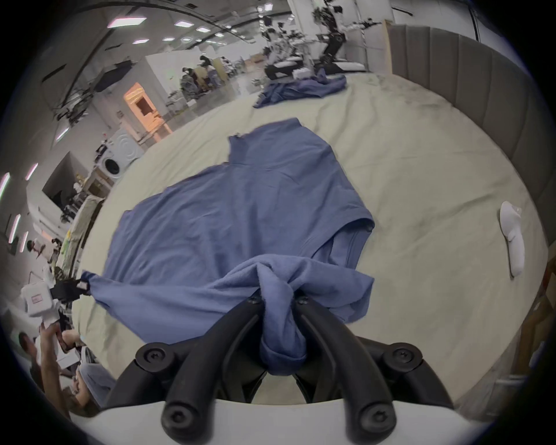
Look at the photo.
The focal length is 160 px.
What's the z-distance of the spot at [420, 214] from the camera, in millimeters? 164
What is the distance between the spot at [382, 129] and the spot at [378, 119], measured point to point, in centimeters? 4.9
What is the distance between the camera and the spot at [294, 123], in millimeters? 338
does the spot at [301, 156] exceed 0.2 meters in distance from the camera Yes.
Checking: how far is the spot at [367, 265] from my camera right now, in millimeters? 159
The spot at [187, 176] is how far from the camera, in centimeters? 36.6
